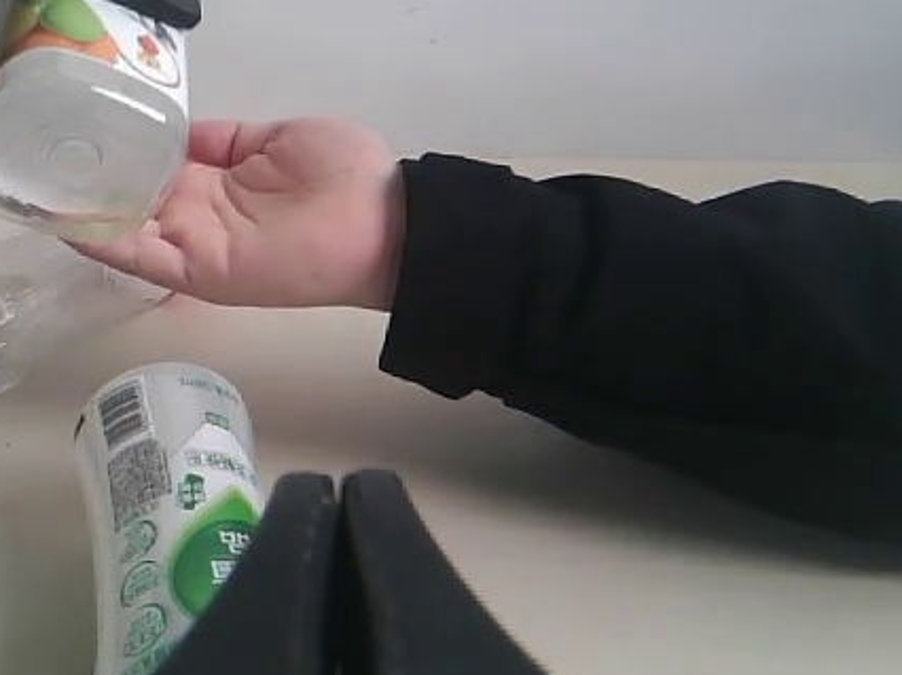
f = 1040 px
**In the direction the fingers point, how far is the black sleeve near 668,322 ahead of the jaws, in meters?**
about 0.206 meters

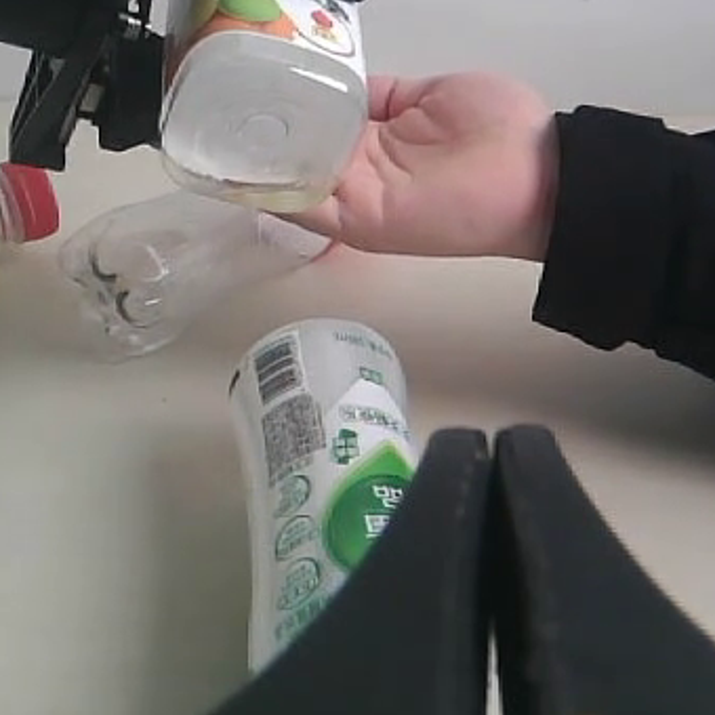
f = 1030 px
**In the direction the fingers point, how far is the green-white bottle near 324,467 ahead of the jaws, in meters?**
about 0.164 meters

